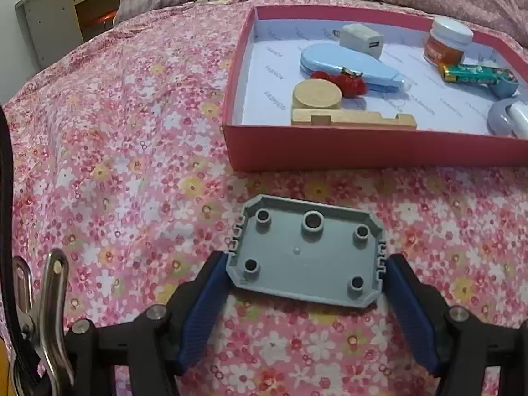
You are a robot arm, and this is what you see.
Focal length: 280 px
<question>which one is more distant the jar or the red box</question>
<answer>jar</answer>
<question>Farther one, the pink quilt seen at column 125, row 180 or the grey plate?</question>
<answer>pink quilt</answer>
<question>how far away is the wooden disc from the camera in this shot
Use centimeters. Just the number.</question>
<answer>17</answer>
